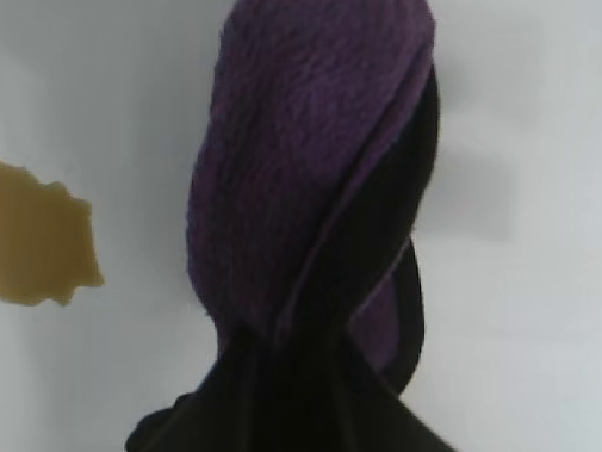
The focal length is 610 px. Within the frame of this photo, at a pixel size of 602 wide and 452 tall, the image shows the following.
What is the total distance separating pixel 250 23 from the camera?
11.7cm

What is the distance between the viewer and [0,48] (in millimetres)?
199

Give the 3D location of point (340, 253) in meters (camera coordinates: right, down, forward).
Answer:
(0.008, 0.005, 0.122)

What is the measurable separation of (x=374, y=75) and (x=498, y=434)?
5.09 inches

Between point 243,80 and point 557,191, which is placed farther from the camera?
point 557,191

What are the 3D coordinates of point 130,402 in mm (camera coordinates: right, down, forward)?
(-62, 64, 222)

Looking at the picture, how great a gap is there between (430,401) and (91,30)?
15.8cm

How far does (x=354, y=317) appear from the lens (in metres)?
0.130

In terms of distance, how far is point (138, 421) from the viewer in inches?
8.77

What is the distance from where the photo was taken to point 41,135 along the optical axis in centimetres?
20.3

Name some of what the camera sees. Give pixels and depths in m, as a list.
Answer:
- stain (17, 222): 0.214 m
- rag (303, 180): 0.116 m

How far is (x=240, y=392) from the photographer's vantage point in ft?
0.299

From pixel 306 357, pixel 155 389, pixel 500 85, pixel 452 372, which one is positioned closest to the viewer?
pixel 306 357

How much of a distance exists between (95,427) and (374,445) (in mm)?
180

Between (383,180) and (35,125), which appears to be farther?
(35,125)

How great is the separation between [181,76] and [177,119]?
13 millimetres

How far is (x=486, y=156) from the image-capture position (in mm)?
172

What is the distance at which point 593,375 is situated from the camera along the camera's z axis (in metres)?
0.181
